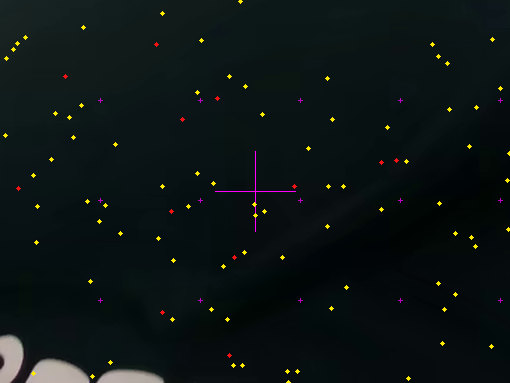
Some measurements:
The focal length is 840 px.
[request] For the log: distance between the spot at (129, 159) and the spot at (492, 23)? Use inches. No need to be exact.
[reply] Approx. 7 in
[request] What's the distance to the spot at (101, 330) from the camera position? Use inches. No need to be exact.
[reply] Approx. 13 in
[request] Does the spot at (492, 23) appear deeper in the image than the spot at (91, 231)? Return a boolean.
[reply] False
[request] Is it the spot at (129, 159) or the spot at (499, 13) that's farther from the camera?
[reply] The spot at (129, 159)
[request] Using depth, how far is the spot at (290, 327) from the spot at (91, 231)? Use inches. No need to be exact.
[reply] Approx. 5 in
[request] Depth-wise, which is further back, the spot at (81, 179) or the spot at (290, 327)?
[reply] The spot at (81, 179)
